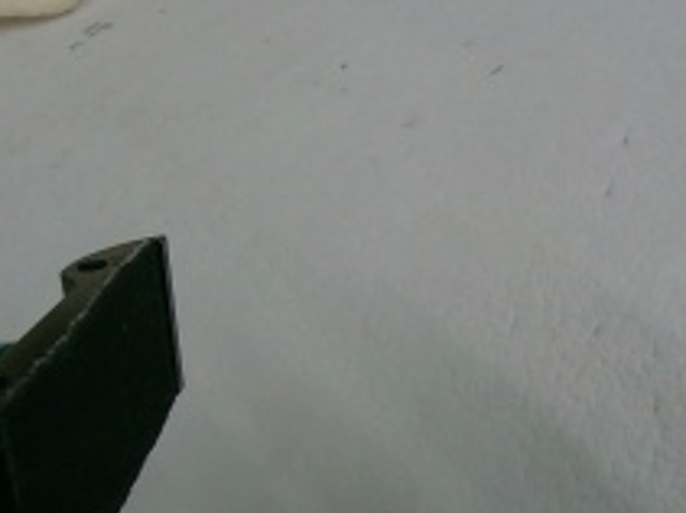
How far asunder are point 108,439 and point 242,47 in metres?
0.158

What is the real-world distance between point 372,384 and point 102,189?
8.9cm

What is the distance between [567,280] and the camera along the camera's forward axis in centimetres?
15.3

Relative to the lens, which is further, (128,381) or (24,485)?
(128,381)

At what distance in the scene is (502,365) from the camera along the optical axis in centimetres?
14.2

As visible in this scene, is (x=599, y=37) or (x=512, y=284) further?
(x=599, y=37)

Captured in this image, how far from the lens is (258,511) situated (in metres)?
0.130

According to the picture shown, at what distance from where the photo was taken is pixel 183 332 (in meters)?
0.155

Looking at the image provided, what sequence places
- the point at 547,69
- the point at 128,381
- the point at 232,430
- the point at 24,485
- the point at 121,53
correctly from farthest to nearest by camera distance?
1. the point at 121,53
2. the point at 547,69
3. the point at 232,430
4. the point at 128,381
5. the point at 24,485

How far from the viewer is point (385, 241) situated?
16.4cm

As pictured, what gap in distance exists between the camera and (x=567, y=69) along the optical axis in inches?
7.71

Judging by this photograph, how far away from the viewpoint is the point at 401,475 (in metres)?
0.131

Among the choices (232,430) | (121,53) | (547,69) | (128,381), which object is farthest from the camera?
(121,53)

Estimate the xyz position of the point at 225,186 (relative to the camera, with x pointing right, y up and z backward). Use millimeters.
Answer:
(-29, 18, -180)

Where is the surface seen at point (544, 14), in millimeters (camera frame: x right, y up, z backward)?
(62, 74, -212)

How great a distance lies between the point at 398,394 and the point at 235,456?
1.31 inches

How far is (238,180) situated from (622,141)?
0.099 m

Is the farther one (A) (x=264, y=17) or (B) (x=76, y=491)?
(A) (x=264, y=17)

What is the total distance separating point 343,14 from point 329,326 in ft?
0.374

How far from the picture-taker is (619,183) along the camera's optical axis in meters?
0.169

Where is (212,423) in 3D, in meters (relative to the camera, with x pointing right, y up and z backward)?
(-0.025, -0.033, -0.141)

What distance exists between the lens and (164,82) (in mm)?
208

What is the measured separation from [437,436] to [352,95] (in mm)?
102
